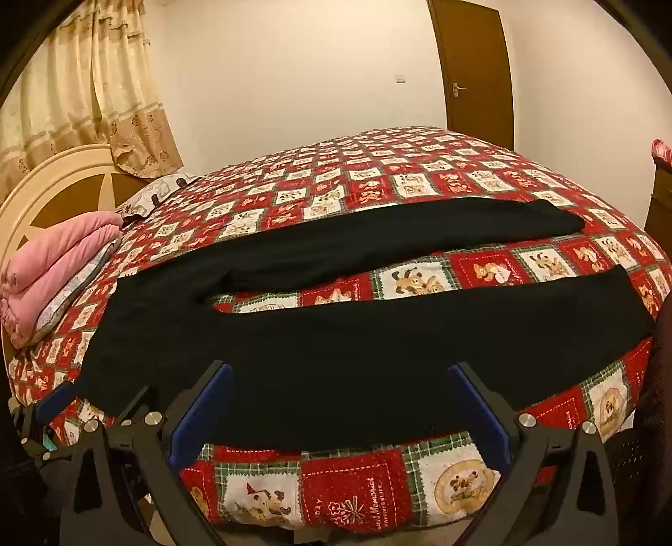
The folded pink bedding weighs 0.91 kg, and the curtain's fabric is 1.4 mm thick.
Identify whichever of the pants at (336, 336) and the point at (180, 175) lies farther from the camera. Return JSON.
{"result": "point at (180, 175)"}
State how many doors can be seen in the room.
There is one door.
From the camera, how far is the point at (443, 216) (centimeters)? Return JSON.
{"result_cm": 36.2}
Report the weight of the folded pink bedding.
The folded pink bedding weighs 0.91 kg.
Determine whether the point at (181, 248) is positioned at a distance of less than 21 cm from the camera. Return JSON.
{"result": false}
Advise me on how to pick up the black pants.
Pinch the waistband and lift gently.
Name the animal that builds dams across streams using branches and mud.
The beaver builds dams from branches and mud.
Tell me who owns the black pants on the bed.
Can't tell from the photo.
